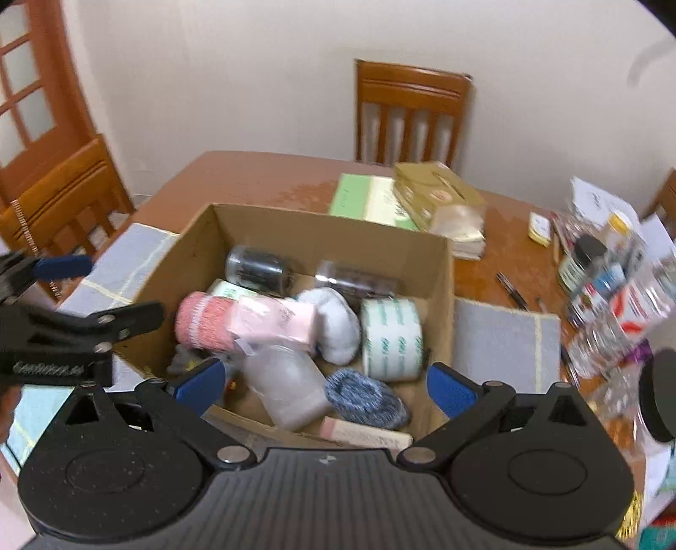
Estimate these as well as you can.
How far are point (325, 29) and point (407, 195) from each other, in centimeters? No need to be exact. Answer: A straight line from point (325, 29) to point (407, 195) would be 84 centimeters long.
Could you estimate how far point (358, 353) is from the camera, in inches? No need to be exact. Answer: From the lens, point (358, 353) is about 14 inches away.
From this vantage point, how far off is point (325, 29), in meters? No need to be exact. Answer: Relative to the camera, point (325, 29) sits at a depth of 0.79 meters.
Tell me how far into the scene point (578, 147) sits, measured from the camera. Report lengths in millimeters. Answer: The range from the camera to point (578, 147) is 760 millimeters.
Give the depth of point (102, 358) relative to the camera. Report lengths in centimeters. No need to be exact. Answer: In camera coordinates, point (102, 358) has a depth of 12 centimeters.
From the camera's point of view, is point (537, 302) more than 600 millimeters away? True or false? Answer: False.
